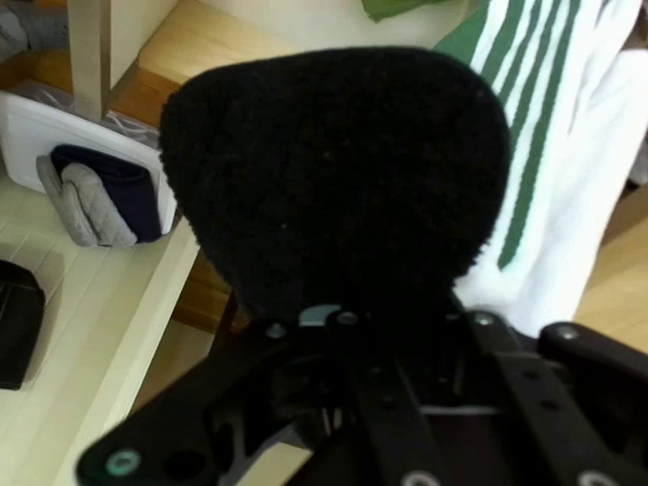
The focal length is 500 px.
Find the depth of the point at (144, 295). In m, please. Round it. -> 1.7 m or so.
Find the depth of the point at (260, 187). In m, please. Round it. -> 0.1 m or so.
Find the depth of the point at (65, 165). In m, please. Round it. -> 1.5 m or so.
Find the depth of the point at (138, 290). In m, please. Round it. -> 1.7 m or so.
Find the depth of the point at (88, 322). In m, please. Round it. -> 1.6 m or so.
